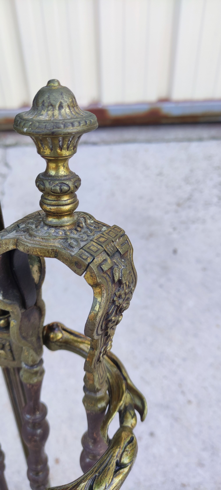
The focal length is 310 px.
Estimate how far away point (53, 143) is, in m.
0.18
